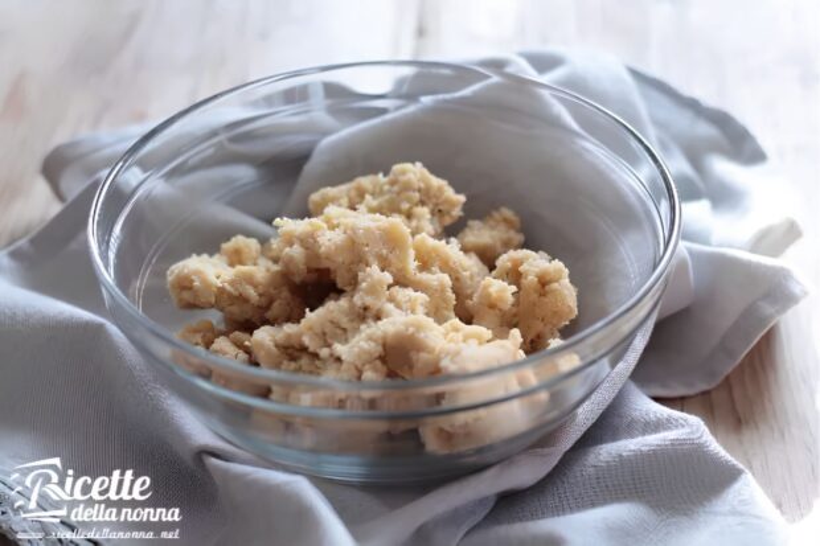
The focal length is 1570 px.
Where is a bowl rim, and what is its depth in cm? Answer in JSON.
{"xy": [388, 382], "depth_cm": 53.2}
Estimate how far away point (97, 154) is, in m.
0.760
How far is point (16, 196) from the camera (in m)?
0.778
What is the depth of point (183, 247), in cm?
70.2
